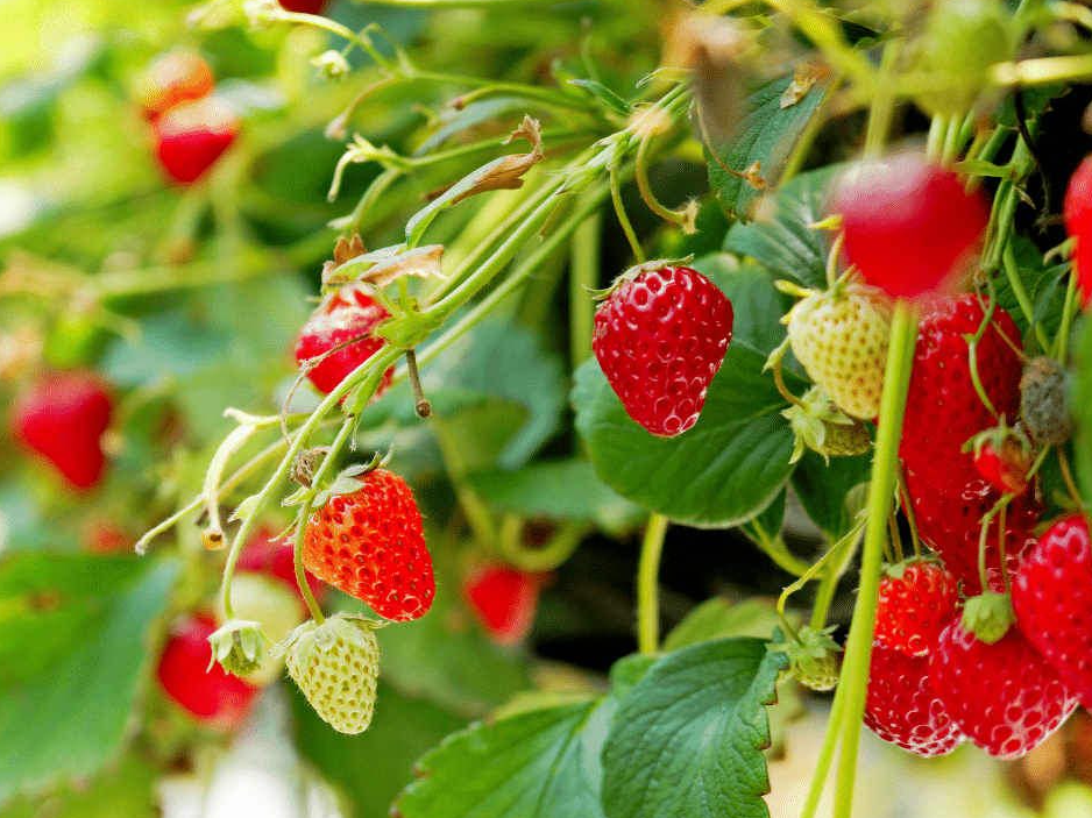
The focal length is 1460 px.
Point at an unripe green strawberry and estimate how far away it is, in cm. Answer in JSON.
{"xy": [844, 345], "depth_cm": 28.5}
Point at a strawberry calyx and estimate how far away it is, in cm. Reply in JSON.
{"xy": [638, 272], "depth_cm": 31.6}
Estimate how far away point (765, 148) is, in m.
0.32
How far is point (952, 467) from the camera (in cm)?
29.4
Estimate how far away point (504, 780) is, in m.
0.40
